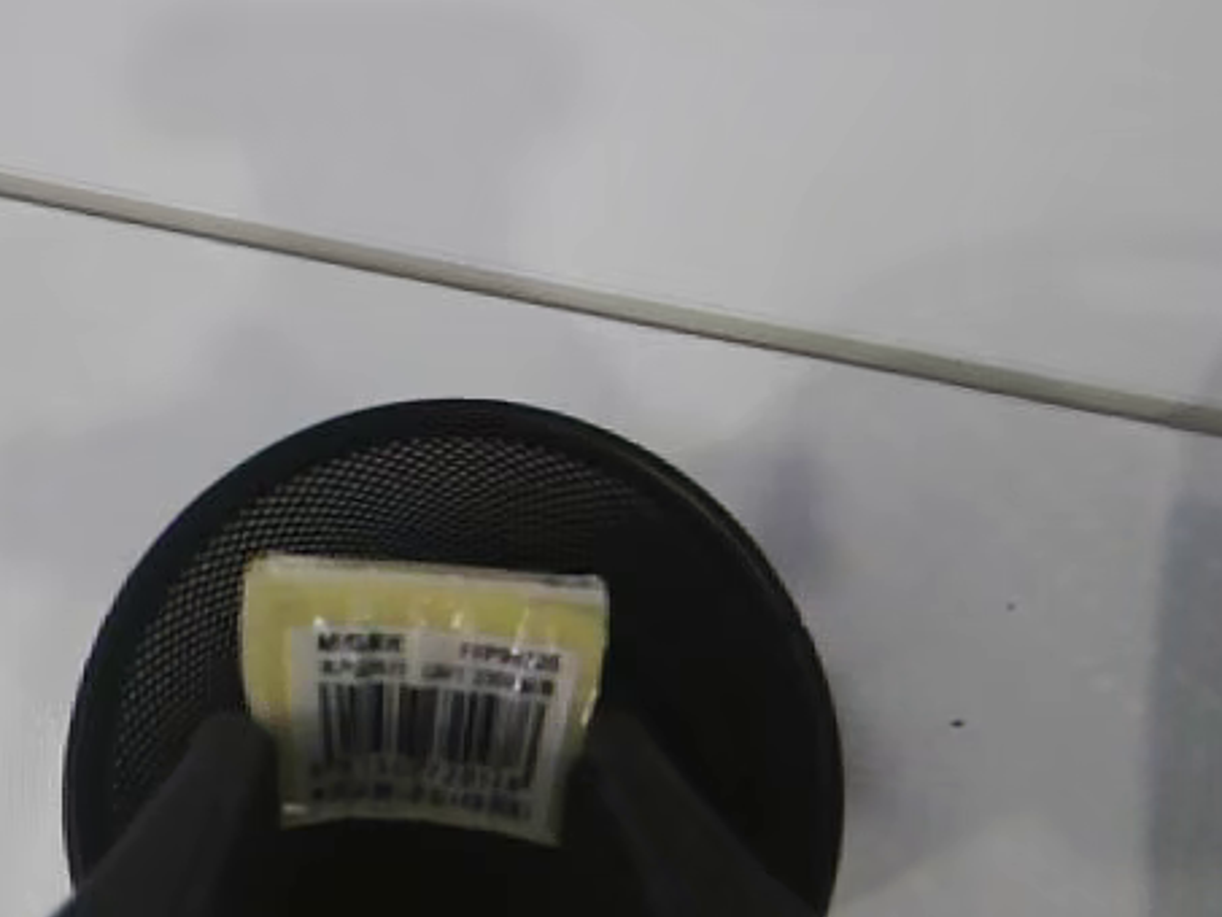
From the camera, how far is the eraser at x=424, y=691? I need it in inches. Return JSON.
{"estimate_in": 4.3}

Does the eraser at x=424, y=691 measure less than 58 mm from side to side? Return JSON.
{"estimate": true}

